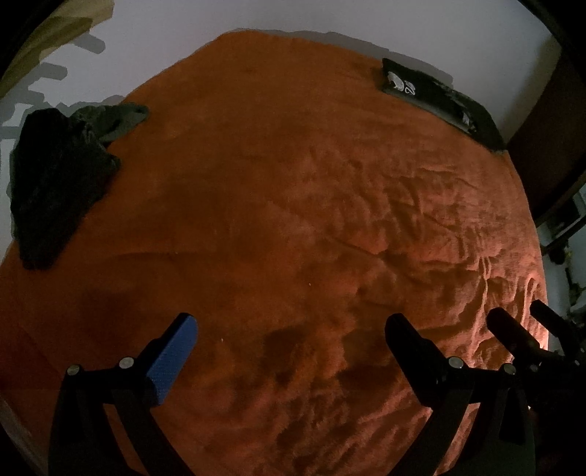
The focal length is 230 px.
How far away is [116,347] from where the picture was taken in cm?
20.6

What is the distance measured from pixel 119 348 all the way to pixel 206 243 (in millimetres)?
193

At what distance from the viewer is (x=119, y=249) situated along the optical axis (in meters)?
0.266

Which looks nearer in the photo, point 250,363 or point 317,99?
point 250,363

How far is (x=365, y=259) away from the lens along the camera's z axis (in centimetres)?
29.7

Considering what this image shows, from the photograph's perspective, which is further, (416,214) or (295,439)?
(416,214)

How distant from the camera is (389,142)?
1.391 ft

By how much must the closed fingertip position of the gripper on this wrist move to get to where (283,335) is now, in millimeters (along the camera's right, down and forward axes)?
(-10, 66, 115)

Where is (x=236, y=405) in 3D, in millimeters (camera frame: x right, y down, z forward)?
(-63, 180, 204)

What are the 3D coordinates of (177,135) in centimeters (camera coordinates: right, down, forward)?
(-23.5, -22.9, 37.8)

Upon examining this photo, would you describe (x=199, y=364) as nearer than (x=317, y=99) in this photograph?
Yes

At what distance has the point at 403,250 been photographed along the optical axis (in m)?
0.310

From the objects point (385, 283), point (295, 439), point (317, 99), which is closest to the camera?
point (295, 439)

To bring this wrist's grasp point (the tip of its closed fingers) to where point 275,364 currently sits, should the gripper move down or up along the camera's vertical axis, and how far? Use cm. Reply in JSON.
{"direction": "down", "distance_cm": 9.8}

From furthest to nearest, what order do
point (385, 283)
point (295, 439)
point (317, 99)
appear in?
1. point (317, 99)
2. point (385, 283)
3. point (295, 439)

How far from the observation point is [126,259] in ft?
0.854

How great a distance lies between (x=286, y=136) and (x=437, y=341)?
43.2 centimetres

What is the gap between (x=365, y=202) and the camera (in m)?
0.341

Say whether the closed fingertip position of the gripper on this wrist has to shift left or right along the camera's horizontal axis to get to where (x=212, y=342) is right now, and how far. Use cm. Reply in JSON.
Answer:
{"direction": "left", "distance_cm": 9.1}

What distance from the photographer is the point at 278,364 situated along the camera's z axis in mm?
231

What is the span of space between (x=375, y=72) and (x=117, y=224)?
952 mm

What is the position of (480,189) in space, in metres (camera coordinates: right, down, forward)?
(0.481, -0.147, 0.412)

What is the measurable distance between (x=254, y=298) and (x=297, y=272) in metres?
0.063

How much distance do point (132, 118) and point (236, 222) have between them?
44.8 cm

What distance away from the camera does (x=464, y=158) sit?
0.459 meters

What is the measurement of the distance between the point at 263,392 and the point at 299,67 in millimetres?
838

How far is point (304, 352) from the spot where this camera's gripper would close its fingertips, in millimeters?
140
